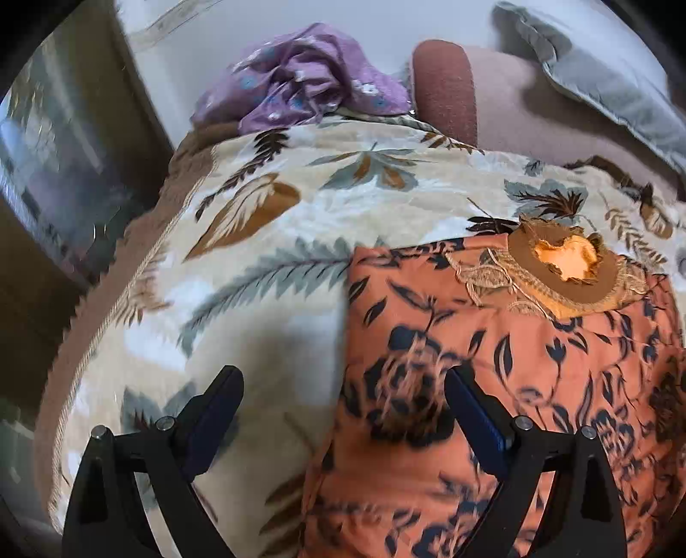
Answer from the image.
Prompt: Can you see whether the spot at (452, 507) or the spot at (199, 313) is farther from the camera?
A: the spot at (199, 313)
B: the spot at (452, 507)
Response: A

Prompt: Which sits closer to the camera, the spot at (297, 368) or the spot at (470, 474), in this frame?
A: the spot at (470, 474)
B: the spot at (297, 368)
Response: A

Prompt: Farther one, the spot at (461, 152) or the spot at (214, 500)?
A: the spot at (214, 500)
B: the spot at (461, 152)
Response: B

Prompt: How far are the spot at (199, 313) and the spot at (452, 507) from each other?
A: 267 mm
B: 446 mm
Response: A

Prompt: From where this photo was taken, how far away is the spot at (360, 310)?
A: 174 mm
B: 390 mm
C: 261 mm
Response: A

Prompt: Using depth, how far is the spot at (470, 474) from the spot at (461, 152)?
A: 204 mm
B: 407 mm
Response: B

